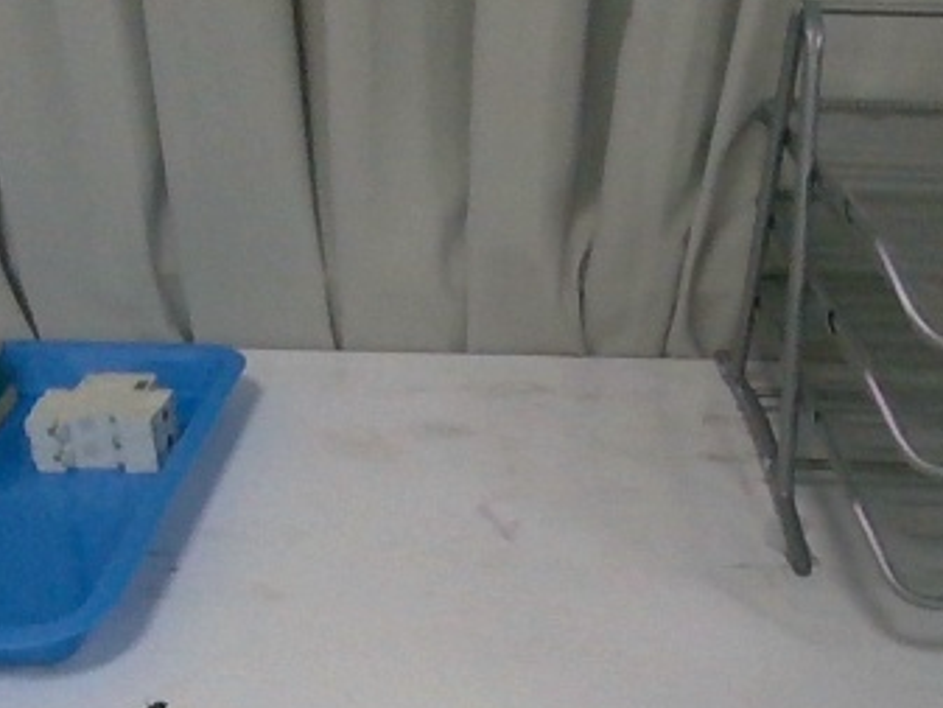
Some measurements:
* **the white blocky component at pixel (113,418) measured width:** 8 cm
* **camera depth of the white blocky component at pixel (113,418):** 64 cm
